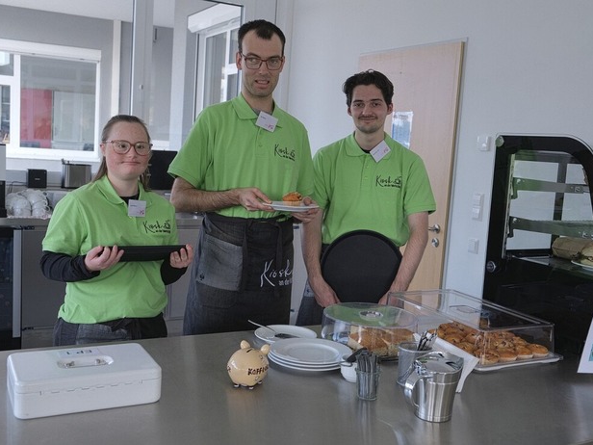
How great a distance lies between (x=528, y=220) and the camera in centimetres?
206

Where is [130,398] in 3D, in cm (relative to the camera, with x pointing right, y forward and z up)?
(-36, 135, -38)

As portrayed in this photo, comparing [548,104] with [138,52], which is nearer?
[548,104]

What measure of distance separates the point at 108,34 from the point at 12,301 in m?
3.50

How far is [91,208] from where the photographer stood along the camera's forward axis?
1.97 metres

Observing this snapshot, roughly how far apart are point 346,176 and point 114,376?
137 cm

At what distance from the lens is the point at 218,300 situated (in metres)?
2.19

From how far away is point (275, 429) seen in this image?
1.31 m

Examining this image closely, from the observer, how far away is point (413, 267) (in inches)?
94.5

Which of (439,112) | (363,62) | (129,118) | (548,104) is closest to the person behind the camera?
(129,118)

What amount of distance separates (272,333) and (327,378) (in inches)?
12.5

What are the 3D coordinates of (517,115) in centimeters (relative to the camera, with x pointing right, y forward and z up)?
(131, 371, 64)

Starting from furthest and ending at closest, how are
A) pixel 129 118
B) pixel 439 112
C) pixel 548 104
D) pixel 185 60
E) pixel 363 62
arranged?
pixel 185 60 → pixel 363 62 → pixel 439 112 → pixel 548 104 → pixel 129 118

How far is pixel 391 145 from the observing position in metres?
2.50

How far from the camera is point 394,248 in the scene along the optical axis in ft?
7.60

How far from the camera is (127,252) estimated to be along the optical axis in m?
1.86

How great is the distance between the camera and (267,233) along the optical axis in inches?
88.0

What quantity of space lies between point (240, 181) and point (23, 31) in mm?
4466

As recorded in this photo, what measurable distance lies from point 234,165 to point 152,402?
1.06 meters

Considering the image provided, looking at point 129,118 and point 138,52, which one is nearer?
point 129,118

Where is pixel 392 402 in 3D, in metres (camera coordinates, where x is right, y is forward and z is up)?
(0.23, 1.50, -0.43)

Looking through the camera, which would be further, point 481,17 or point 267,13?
point 267,13

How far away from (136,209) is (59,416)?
2.82 feet
